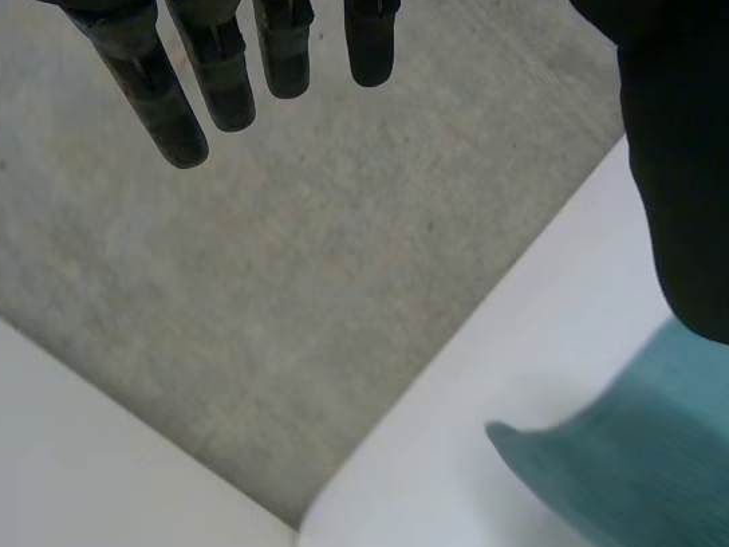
Prompt: Guess how far pixel (538,118) is from the lens. [meters] Return JSON.
Response: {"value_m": 0.574}

Prompt: Guess how far pixel (468,325) is from the lens. [meters] Return JSON.
Response: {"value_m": 0.573}

Prompt: Guess how far pixel (228,141) is from the lens. [meters] Return JSON.
Response: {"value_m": 0.549}

Prompt: Guess how far pixel (452,284) is from the lens. [meters] Return JSON.
Response: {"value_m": 0.586}

